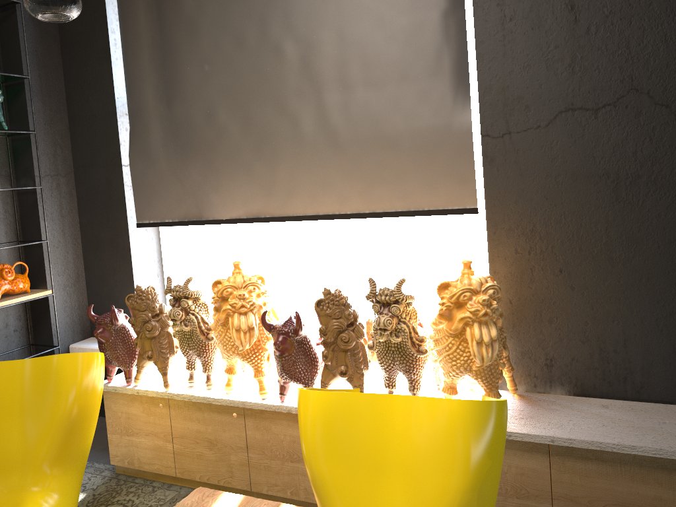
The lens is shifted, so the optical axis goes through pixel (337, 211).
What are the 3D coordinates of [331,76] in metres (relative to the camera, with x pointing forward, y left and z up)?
(3.08, 0.04, 0.71)

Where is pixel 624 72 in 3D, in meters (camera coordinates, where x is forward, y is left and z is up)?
(2.31, -1.14, 0.55)

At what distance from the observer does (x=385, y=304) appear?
2.37 m

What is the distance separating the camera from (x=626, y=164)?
2.34m

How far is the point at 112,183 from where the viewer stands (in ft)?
12.5

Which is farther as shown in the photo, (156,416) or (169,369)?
(169,369)

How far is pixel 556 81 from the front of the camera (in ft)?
7.94

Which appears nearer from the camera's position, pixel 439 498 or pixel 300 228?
pixel 439 498

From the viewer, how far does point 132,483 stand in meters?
3.07

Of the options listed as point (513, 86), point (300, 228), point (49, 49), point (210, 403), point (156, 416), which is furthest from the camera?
point (49, 49)

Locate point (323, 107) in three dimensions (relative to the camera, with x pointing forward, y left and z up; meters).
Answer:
(3.12, 0.08, 0.55)

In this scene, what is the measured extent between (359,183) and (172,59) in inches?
55.1

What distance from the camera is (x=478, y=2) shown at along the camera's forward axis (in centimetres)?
252

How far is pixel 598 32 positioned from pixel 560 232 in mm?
822

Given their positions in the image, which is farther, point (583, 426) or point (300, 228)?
point (300, 228)

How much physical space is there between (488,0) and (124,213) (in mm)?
2563

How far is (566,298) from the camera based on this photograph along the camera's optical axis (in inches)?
97.6

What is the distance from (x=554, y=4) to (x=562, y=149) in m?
0.59

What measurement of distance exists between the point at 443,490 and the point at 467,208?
1494mm

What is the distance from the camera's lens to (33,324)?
3803 millimetres

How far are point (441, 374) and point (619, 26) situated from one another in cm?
170

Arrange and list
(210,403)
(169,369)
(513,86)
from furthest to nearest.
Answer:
(169,369) > (210,403) > (513,86)

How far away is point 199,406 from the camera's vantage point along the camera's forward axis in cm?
287
